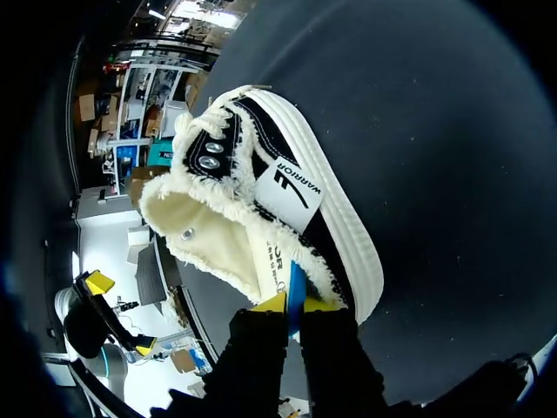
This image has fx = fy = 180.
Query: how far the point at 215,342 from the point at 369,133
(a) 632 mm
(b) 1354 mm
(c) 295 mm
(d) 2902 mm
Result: (a)
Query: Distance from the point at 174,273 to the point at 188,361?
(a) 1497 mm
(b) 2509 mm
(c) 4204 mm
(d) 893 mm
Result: (d)
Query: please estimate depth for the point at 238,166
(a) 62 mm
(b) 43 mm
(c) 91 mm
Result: (c)
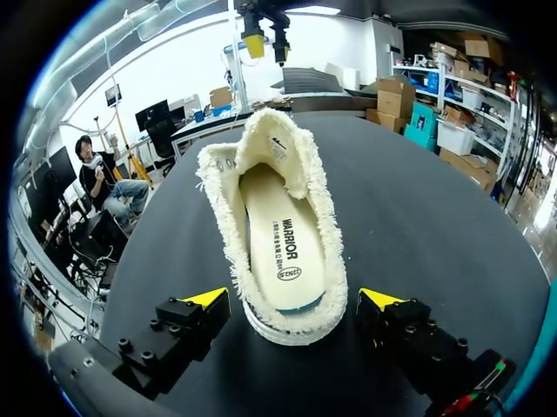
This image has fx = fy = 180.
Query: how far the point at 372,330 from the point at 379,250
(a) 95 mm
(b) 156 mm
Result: (a)
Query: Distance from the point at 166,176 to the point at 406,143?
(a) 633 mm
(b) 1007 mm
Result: (a)
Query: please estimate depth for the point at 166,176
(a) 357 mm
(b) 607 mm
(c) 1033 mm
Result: (a)
